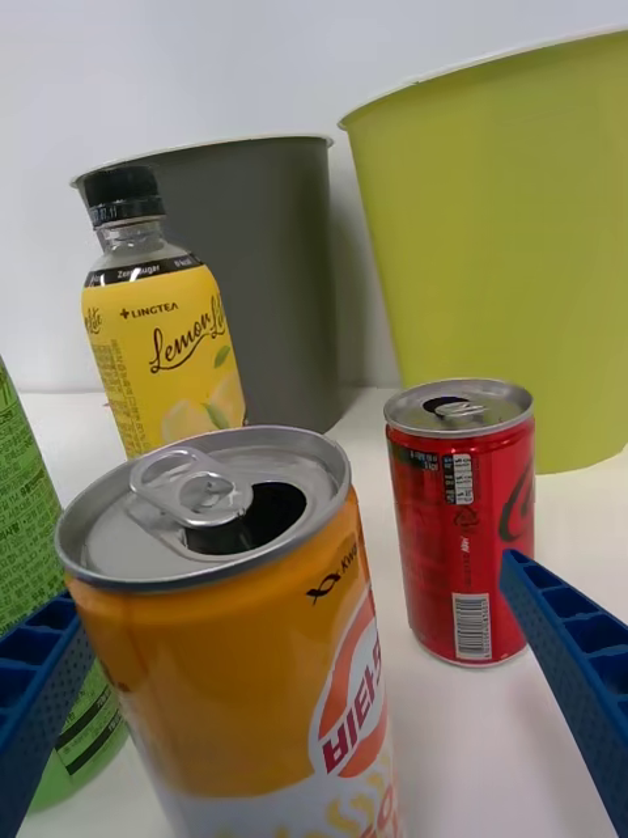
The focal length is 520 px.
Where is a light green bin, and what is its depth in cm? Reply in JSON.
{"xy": [510, 249], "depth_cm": 27.3}
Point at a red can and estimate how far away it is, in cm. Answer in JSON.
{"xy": [461, 519], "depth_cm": 17.5}
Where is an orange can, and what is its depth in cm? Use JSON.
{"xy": [237, 627], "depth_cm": 7.3}
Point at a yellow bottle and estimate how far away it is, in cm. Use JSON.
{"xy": [161, 346], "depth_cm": 21.8}
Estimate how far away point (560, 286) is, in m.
0.277
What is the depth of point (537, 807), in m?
0.154
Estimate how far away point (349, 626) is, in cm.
8.7
